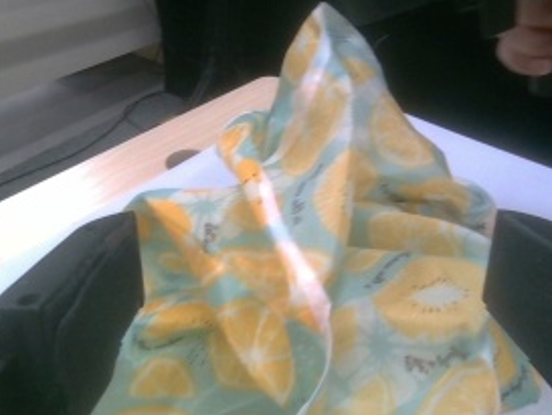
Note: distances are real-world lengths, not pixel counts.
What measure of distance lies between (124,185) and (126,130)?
4.546ft

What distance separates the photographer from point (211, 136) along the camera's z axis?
539 mm

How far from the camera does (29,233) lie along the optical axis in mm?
397

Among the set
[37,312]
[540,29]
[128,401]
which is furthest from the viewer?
[540,29]

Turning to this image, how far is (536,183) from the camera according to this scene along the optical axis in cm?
47.6

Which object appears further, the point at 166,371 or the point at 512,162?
the point at 512,162

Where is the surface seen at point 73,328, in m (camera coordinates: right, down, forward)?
(-0.031, 0.018, 0.066)

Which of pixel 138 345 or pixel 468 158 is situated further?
pixel 468 158

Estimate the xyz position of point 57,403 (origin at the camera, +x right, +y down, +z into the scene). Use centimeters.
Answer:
(-3.3, 2.9, 6.5)

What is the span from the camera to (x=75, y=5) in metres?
1.483

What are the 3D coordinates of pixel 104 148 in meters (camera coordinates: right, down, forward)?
(-0.648, -0.221, 1.644)

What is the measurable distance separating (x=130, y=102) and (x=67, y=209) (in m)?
1.619

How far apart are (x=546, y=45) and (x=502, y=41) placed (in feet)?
0.076

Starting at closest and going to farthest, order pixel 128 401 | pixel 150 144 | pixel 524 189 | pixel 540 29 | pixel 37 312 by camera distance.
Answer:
pixel 37 312 < pixel 128 401 < pixel 540 29 < pixel 524 189 < pixel 150 144

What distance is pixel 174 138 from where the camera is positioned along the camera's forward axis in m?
0.531

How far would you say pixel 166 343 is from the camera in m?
0.223

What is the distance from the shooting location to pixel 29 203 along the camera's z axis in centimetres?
42.7

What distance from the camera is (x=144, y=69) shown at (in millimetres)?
2125

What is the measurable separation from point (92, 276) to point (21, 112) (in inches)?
79.43

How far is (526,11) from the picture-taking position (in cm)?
22.3

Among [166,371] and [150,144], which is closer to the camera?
[166,371]

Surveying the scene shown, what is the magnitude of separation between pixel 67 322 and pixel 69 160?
1692 millimetres

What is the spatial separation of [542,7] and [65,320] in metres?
0.255
